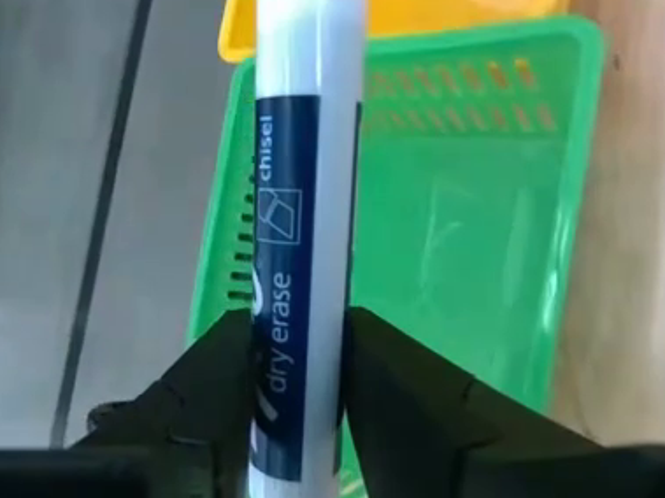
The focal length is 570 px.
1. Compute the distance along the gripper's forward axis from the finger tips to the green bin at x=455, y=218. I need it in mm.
Roughly 89 millimeters
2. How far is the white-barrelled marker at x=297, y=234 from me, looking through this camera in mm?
Roughly 86 millimeters
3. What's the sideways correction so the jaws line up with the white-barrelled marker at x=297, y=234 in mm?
Left: 3 millimeters
